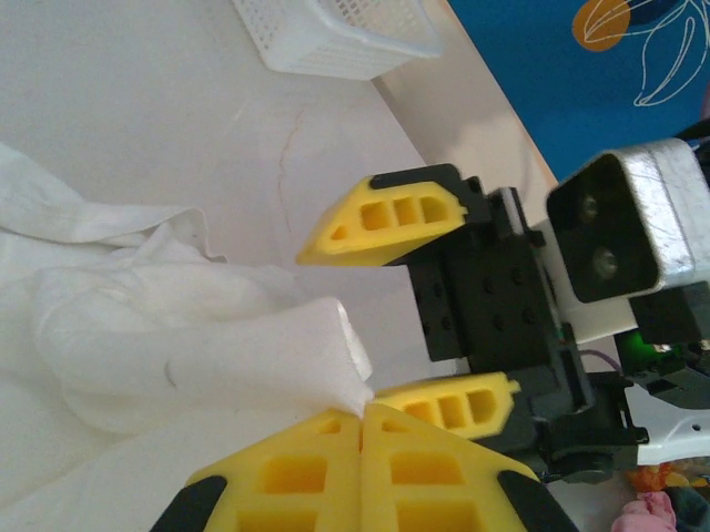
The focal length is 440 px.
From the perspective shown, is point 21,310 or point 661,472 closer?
point 21,310

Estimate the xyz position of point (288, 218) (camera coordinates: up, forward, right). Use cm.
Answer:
(4.2, 39.3, -6.0)

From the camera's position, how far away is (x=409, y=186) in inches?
6.47

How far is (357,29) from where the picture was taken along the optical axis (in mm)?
395

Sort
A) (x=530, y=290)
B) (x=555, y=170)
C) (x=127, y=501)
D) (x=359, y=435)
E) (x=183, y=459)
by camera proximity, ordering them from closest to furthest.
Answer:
(x=359, y=435)
(x=530, y=290)
(x=127, y=501)
(x=183, y=459)
(x=555, y=170)

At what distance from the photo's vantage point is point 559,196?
0.149 m

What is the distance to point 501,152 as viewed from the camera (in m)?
0.633

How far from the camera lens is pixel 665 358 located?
230 millimetres

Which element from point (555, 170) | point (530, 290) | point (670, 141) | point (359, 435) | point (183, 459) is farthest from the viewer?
point (555, 170)

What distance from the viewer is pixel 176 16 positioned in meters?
0.394

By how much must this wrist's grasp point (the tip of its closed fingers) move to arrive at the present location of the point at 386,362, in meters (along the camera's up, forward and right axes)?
(-0.056, 0.314, 0.027)

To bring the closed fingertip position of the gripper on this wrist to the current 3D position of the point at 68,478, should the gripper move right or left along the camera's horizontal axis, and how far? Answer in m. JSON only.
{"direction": "left", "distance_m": 0.143}

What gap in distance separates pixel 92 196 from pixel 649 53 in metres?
0.601

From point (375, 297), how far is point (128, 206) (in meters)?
0.235

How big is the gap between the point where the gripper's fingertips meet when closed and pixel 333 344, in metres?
0.023

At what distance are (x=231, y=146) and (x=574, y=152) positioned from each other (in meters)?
0.459

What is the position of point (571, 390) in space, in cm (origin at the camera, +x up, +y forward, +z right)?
(-4.8, 16.6, 8.3)

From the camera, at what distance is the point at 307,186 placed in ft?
1.402

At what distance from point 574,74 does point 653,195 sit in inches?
20.79

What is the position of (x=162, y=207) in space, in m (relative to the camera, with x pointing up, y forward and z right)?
(0.040, 0.301, -0.134)

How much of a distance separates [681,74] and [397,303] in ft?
1.406

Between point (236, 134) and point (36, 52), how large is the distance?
0.149 m

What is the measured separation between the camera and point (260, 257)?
1.154ft

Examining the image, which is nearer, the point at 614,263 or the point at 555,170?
the point at 614,263

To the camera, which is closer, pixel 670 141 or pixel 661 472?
pixel 670 141

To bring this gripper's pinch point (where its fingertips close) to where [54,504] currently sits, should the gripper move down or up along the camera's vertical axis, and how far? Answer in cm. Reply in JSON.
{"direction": "down", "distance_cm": 7.9}

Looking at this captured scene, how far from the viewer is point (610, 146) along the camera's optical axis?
566mm
